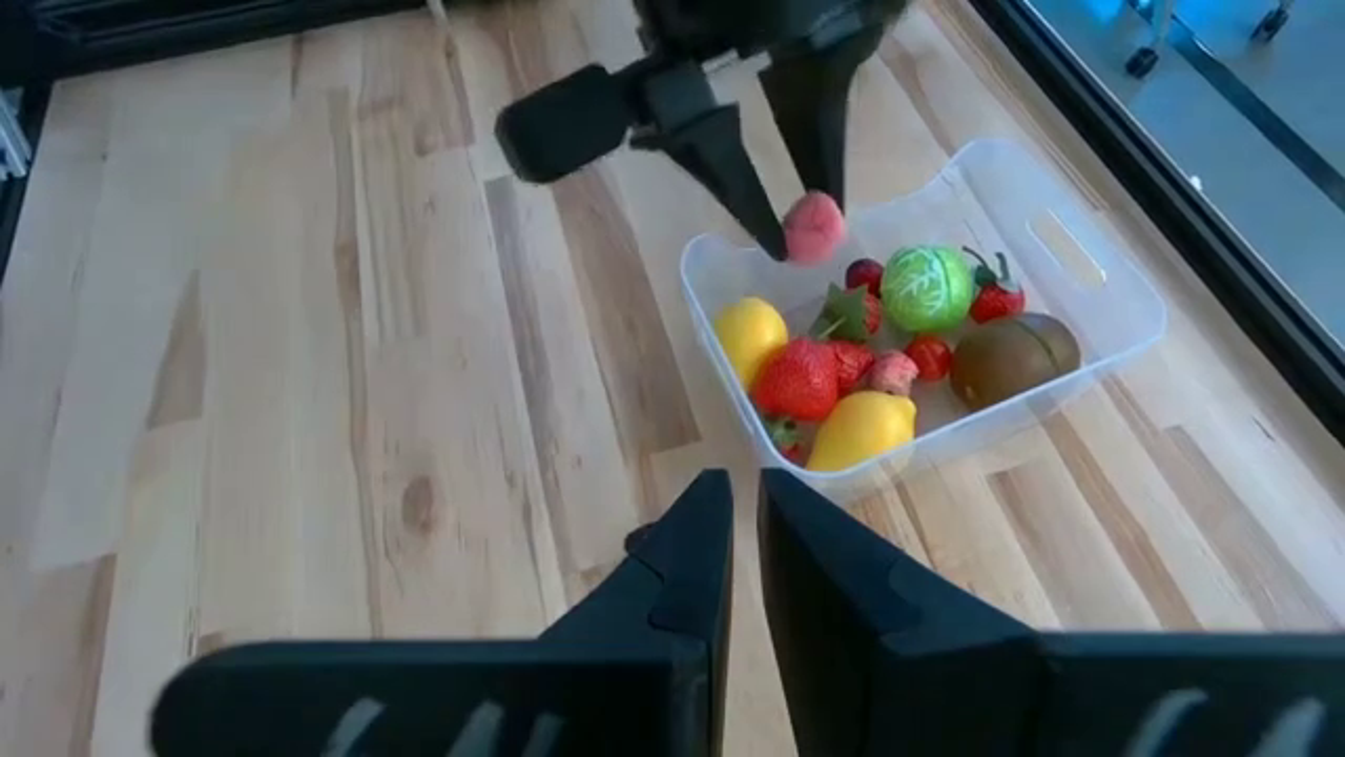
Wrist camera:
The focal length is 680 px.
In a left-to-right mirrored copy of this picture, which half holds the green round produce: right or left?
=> left
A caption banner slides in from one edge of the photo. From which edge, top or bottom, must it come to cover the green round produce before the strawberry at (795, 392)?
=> top
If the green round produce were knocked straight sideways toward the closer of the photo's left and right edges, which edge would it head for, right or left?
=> right
